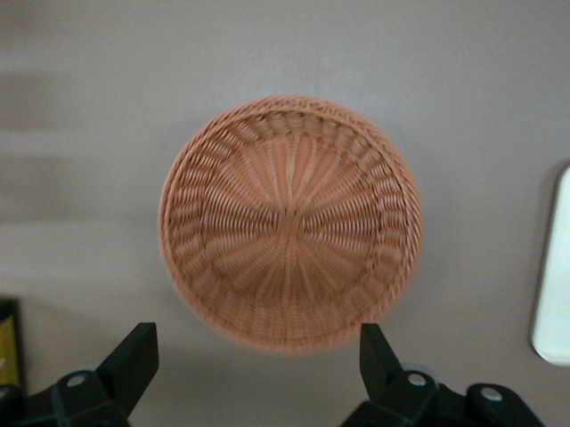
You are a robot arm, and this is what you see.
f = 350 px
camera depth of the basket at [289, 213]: 421mm
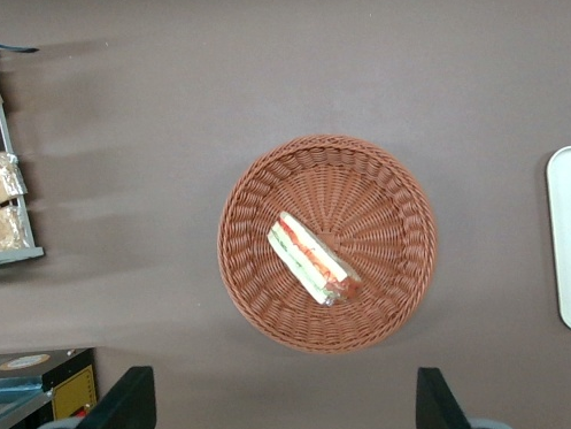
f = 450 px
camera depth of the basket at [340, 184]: 632mm
